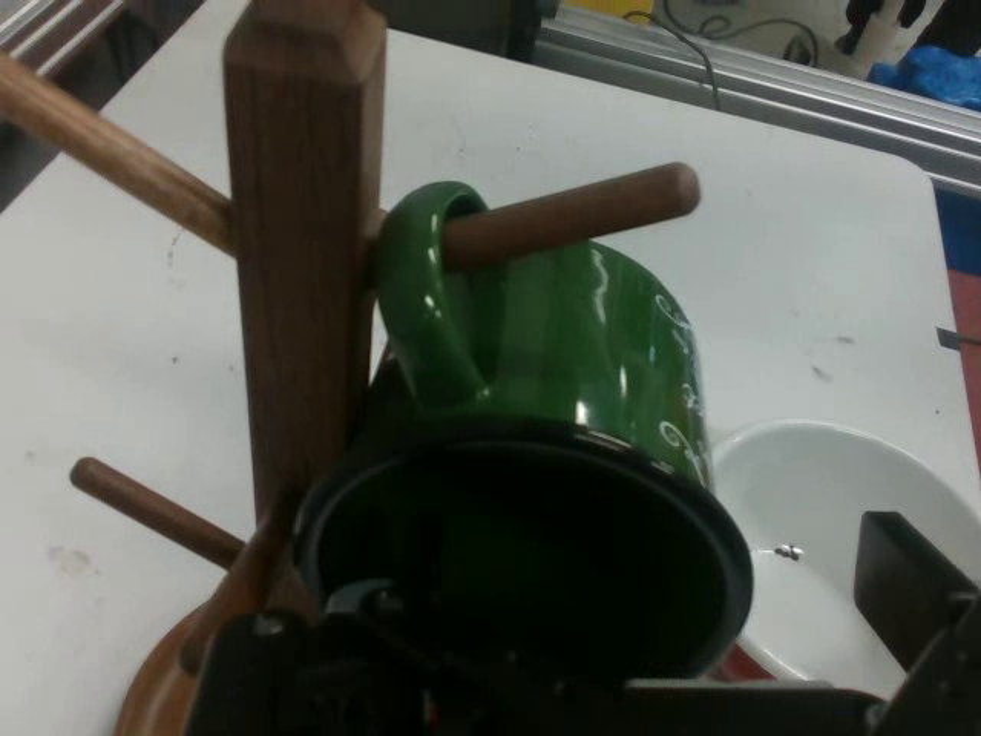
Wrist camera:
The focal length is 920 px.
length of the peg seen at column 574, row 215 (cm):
4.6
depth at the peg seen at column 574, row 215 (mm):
159
